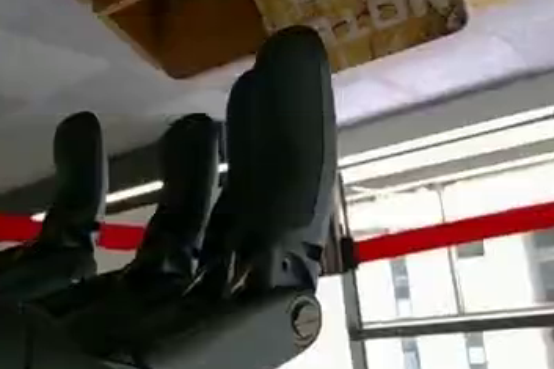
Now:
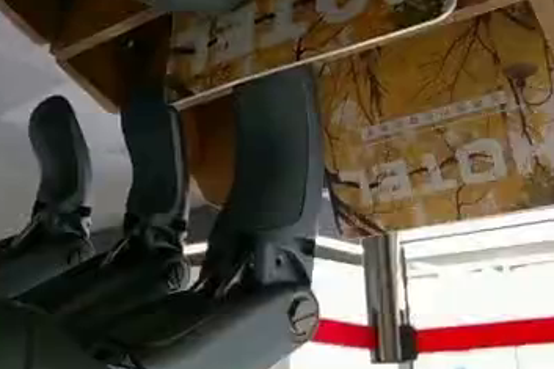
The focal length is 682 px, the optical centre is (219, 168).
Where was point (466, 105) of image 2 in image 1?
out of view
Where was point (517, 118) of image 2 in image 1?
out of view
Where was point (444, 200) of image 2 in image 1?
[361, 43]
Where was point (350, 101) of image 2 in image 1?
out of view
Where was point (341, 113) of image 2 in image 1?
out of view
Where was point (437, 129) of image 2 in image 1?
out of view
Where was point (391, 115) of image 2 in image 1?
out of view
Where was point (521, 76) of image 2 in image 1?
out of view
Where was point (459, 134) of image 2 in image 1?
out of view
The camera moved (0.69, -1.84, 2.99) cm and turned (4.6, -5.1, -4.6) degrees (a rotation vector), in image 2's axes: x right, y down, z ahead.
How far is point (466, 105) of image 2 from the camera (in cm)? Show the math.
Match in image 1: out of view, so can't triangulate
Depth by eye: about 12.0 cm
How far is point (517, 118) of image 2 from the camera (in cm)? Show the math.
Match in image 1: out of view, so can't triangulate
Depth by eye: about 11.5 cm
